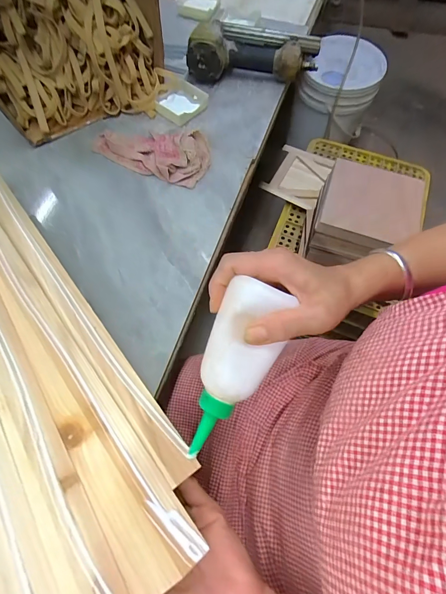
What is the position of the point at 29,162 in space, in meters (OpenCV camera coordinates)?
(-0.299, -0.208, 0.486)

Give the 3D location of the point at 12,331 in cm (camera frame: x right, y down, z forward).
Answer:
(-19.4, 3.2, 29.1)

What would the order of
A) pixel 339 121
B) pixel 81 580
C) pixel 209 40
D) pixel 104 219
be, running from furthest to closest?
1. pixel 339 121
2. pixel 209 40
3. pixel 104 219
4. pixel 81 580

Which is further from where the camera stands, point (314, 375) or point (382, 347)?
point (314, 375)

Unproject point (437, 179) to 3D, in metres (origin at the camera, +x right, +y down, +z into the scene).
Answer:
(1.078, -0.592, 1.584)

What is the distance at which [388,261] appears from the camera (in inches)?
11.84

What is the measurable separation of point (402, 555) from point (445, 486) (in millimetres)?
34

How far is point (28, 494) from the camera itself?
236mm

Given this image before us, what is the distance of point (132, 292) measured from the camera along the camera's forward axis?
40.5 centimetres

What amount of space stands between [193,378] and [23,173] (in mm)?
405

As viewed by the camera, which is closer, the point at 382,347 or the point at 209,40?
the point at 382,347

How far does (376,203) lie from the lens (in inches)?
23.69

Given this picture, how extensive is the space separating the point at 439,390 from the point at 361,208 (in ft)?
1.645

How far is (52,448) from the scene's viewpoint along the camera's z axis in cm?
25.3

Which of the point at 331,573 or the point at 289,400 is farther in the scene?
the point at 289,400

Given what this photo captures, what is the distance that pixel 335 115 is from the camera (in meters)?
1.103

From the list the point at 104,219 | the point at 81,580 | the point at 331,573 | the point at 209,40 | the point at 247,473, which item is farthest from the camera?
the point at 209,40

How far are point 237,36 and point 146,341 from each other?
23.22 inches

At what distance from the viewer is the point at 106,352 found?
306 mm

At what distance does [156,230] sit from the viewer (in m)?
0.443

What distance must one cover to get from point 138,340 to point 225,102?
44.4cm

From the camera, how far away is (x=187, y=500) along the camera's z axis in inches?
10.91

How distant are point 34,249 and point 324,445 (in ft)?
1.135
